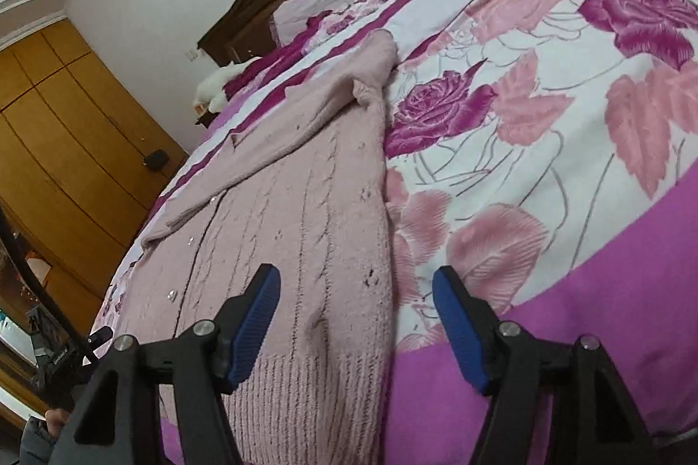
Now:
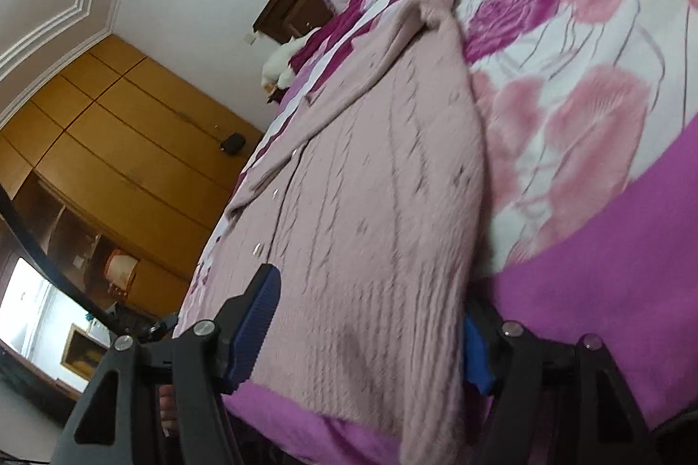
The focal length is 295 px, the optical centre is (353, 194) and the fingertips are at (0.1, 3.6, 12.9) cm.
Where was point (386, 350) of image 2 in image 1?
[287, 415]
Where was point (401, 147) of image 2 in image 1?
[311, 231]
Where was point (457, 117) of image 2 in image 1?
[365, 217]
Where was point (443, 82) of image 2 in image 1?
[359, 172]
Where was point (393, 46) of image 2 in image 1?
[321, 115]
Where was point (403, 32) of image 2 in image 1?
[333, 103]
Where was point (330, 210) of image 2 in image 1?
[241, 276]
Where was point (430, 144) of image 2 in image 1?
[337, 237]
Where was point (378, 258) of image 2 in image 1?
[280, 334]
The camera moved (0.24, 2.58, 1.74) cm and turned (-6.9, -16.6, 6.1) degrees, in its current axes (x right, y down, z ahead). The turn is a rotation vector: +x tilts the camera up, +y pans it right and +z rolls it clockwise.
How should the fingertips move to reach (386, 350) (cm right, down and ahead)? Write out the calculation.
Same point in image 1: (287, 415)
Lens distortion: too large to triangulate
Estimated depth ≈ 10.3 cm
Right of the camera ≈ 1.3 cm
Down from the camera ≈ 6.1 cm
From the fingertips = (right, down, depth) - fingertips = (1.3, 6.1, 10.3) - (0.1, 3.6, 12.9) = (1.2, 2.5, -2.6) cm
If I closed now, would that point be between the fingertips? maybe
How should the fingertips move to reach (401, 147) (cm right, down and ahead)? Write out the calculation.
Same point in image 1: (311, 231)
Lens distortion: small
Corrected for the turn = (311, 231) rotated by (6.9, 16.6, -6.1) degrees = (399, 195)
Disparity in y = 195 - 147 = 48 px
Pixels from centre = 195 - 194 = 1 px
Depth = (focal length · move down - pixels from centre · move ahead) / disparity = (295 · 2.58 - 1 · 1.74) / 48 = (761.1 - 1.74) / 48 = 759.36 / 48 = 15.8 cm
Right of the camera = (x - centre x) · depth / focal length = (401 - 353) · 15.8 / 295 = 2.6 cm
Down from the camera = (y - centre y) · depth / focal length = (147 - 194) · 15.8 / 295 = -2.5 cm
From the fingertips = (right, down, depth) - fingertips = (2.6, -2.5, 15.8) - (0.1, 3.6, 12.9) = (2.5, -6.1, 2.9) cm
If I closed now, would that point be between the fingertips? no
